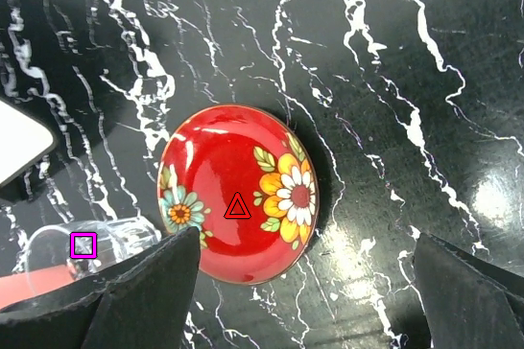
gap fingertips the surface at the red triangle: 7.8 in
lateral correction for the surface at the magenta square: left
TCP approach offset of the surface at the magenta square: 3.1 in
